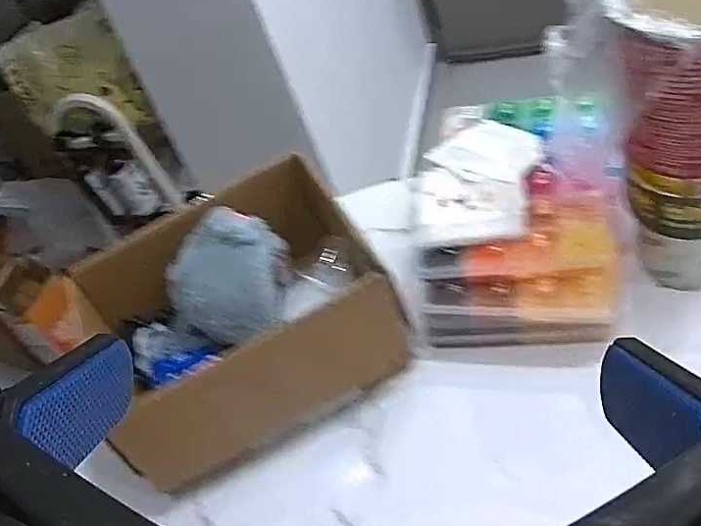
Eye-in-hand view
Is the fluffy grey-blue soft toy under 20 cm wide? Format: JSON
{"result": true}
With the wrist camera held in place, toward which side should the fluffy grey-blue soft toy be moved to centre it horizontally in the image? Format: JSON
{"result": "right"}
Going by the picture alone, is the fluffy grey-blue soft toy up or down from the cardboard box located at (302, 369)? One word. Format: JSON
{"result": "up"}
